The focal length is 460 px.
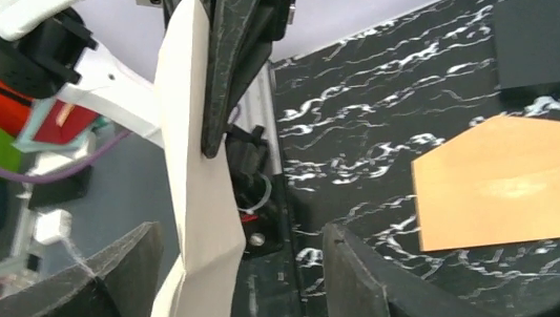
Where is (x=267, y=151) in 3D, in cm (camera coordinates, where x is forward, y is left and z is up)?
(72.2, 2.1, 1.0)

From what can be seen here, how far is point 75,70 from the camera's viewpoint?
46.4 centimetres

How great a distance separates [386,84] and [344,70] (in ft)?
0.270

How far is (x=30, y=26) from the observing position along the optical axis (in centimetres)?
40.2

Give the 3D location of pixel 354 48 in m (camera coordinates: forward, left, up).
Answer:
(0.782, -0.125, 0.185)

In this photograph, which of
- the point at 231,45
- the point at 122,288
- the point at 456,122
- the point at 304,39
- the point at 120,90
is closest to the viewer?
the point at 122,288

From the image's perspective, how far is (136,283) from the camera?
108 millimetres

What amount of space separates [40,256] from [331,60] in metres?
0.649

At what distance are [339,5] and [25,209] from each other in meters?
0.745

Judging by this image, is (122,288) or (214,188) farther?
(214,188)

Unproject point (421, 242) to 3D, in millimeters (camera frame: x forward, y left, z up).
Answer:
(562, -174, -104)

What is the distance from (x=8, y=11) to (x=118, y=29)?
0.415 metres

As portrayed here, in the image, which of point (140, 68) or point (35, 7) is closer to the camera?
point (35, 7)

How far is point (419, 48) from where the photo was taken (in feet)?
2.374

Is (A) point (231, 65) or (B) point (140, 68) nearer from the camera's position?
(A) point (231, 65)

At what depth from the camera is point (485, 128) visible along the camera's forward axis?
0.606 meters

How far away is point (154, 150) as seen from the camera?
859mm

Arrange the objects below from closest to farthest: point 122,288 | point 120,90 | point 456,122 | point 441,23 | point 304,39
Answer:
point 122,288
point 120,90
point 456,122
point 441,23
point 304,39

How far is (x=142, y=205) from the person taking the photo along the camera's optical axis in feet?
2.626

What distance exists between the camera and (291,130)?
74.5 centimetres

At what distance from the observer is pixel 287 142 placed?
2.417 feet

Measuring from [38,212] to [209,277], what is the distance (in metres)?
0.872
